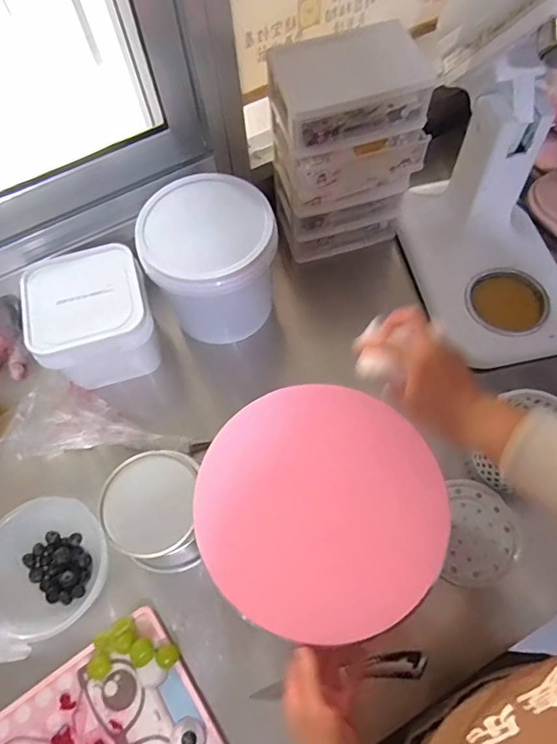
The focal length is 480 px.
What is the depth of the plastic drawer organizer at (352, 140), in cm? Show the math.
Endpoints: (352, 29), (351, 250)
True size ≈ 35.0 cm
Size in pixels = √((352 − 351)² + (250 − 29)²) = 221 px
Distance from the camera = focal length × true size ÷ size in pixels = 480 × 35.0 ÷ 221 = 76.0 cm
